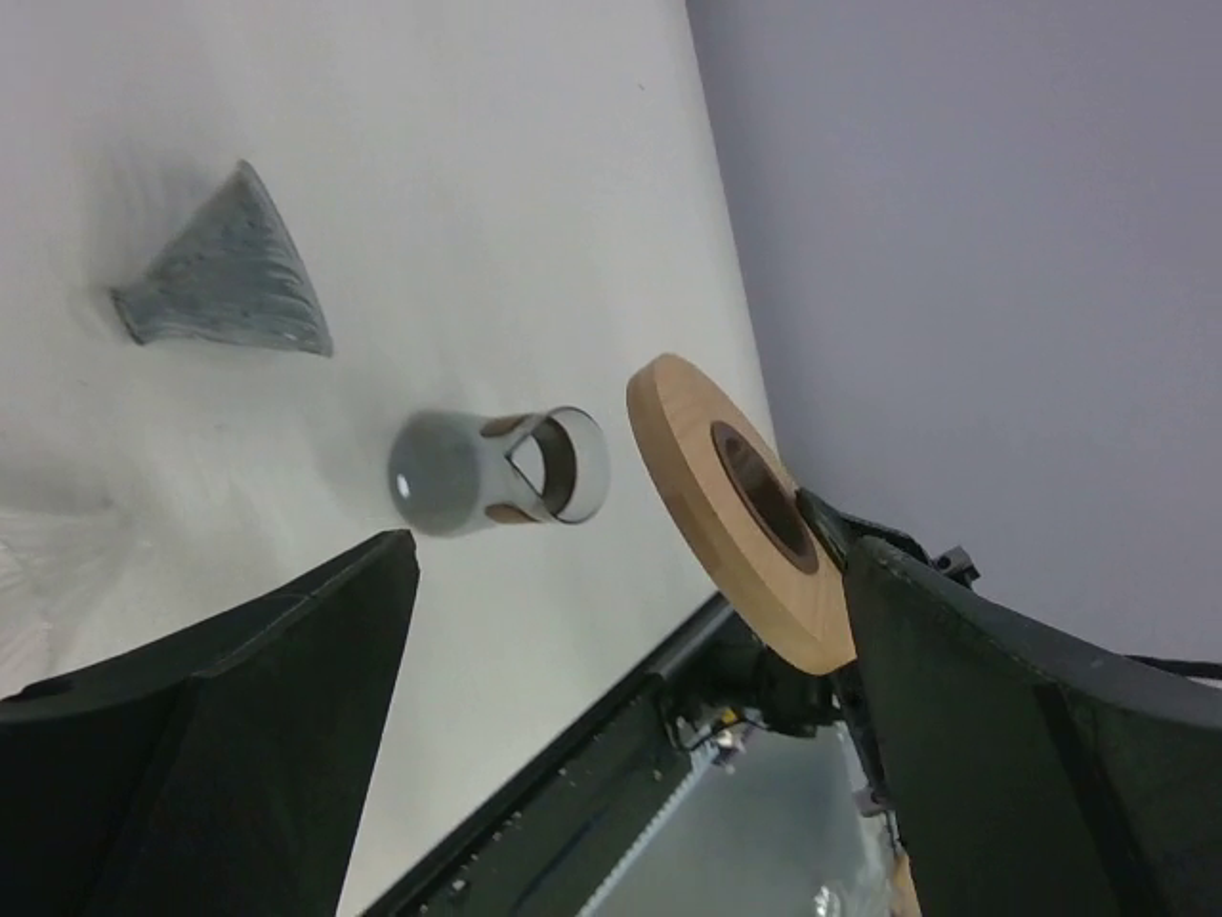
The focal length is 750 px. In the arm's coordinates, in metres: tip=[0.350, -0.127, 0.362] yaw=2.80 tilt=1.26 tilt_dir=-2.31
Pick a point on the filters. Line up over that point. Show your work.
Filters: pixel (42, 589)
Going straight down, the gripper lands at: (106, 587)
Gap right in the picture: about -0.026 m
Gap up in the picture: about -0.002 m
Picture right, in the arm's axes = (cos(yaw), sin(yaw)) = (cos(2.80), sin(2.80)) = (-0.942, 0.335)
Picture up, in the arm's axes = (-sin(yaw), cos(yaw)) = (-0.335, -0.942)
Move = gap right * picture right + gap up * picture up = -0.026 * (-0.942, 0.335) + (-0.002) * (-0.335, -0.942) = (0.025, -0.007) m
New position = tip + move = (0.350, -0.127) + (0.025, -0.007) = (0.375, -0.134) m
Distance to move = sqrt(0.025^2 + (-0.007)^2) = 0.026 m
Lined up to begin with (within 0.02 m)? 0.026 >= 0.02, so no
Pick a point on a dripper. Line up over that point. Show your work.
Dripper: pixel (220, 277)
Going straight down, the gripper lands at: (106, 587)
Gap right in the picture: about 0.015 m
Gap up in the picture: about 0.152 m
Picture right, in the arm's axes = (cos(yaw), sin(yaw)) = (cos(2.80), sin(2.80)) = (-0.942, 0.335)
Picture up, in the arm's axes = (-sin(yaw), cos(yaw)) = (-0.335, -0.942)
Move = gap right * picture right + gap up * picture up = 0.015 * (-0.942, 0.335) + 0.152 * (-0.335, -0.942) = (-0.065, -0.138) m
New position = tip + move = (0.350, -0.127) + (-0.065, -0.138) = (0.285, -0.265) m
Distance to move = sqrt((-0.065)^2 + (-0.138)^2) = 0.153 m
Lined up to begin with (within 0.02 m)? 0.153 >= 0.02, so no
